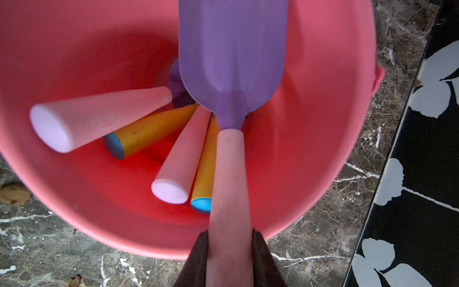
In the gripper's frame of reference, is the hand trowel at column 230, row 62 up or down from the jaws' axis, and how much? 3.4 inches up
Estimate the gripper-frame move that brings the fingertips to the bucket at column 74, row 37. 4.0 inches left, 4.0 inches up and 2.4 inches forward
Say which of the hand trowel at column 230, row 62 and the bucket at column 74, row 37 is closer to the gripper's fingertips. The hand trowel
